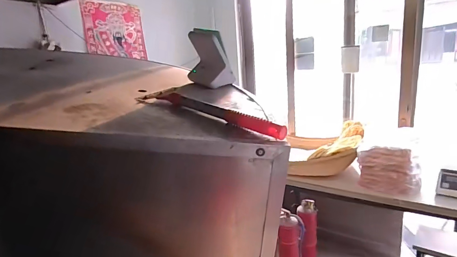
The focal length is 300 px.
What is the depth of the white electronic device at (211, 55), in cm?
84.0
